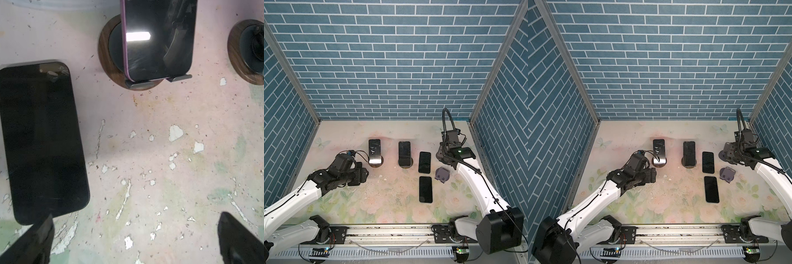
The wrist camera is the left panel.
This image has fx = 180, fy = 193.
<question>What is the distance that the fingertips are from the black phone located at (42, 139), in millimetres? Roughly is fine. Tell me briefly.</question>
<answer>139mm, roughly.</answer>
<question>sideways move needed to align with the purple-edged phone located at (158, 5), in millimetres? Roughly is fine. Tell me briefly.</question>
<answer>About 23mm right, I think.</answer>
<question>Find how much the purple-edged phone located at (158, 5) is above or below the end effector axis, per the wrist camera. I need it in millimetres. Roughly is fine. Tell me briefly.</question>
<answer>A correction of 94mm up.</answer>
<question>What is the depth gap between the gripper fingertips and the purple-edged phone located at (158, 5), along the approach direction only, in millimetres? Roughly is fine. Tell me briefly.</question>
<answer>Close to 116mm.</answer>
